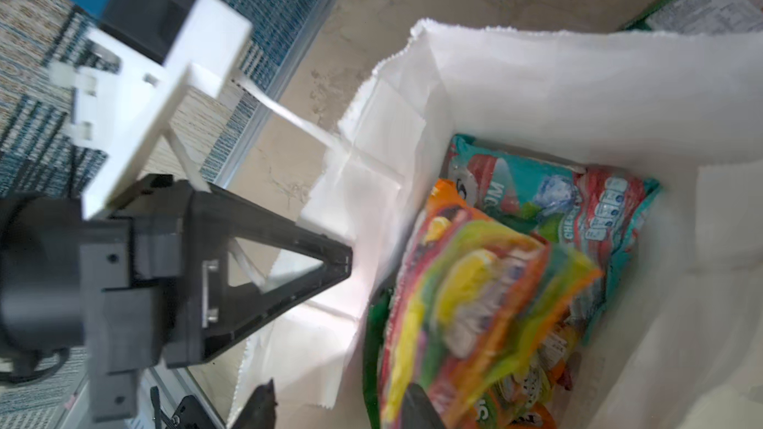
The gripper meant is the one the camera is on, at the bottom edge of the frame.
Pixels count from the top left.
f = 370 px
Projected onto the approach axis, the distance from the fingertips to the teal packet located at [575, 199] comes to 15.2 centimetres.
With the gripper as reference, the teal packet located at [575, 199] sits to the right.
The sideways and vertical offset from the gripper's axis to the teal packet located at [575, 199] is 15.7 centimetres right and 2.2 centimetres down.
